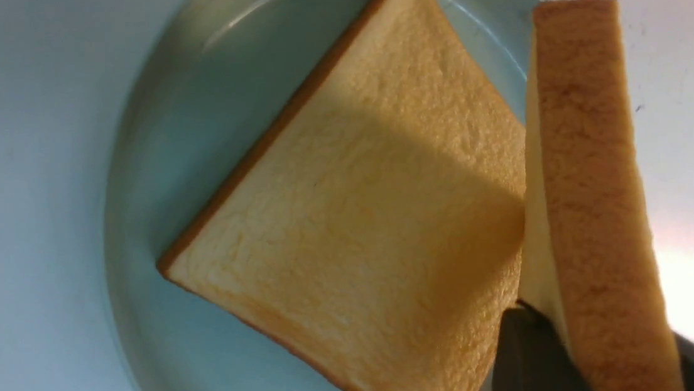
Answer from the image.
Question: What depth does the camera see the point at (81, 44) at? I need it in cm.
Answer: About 15.1 centimeters from the camera.

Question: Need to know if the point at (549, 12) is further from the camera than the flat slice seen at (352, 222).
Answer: No.

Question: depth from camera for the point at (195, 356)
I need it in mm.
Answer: Around 169 millimeters.

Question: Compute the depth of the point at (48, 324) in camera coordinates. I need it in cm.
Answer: I'd estimate 15.1 centimeters.

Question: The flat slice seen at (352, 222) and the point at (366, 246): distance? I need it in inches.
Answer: Somewhere around 0.3 inches.

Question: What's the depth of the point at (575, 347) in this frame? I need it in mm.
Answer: Roughly 89 millimeters.

